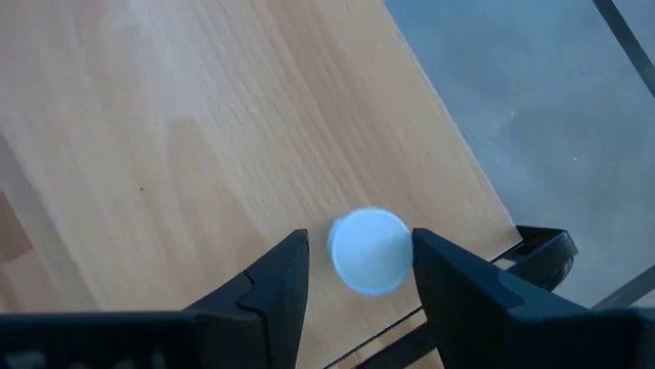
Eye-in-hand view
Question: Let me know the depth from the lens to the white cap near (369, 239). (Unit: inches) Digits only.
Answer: 4.0

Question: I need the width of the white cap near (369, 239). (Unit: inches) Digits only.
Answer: 1.0

